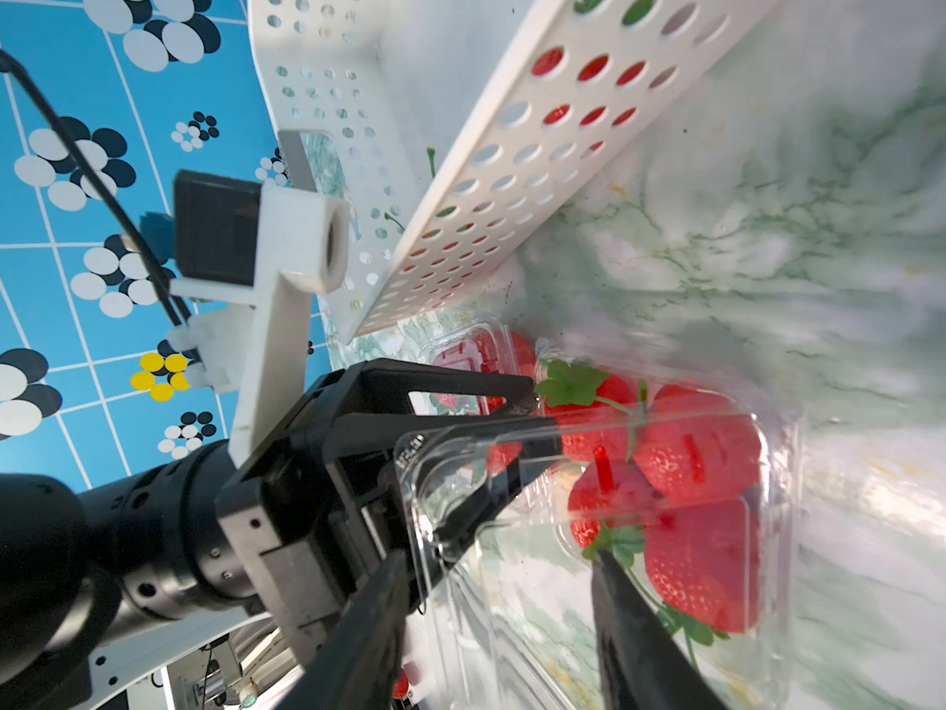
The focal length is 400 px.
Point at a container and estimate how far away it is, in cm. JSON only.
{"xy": [668, 481], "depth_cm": 12.9}
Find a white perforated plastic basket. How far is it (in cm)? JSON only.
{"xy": [373, 72], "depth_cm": 28.4}
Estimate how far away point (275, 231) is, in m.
0.12
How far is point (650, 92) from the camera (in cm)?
11.9
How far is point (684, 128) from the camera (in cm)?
13.0
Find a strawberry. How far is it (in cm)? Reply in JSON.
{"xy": [700, 449], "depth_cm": 12.7}
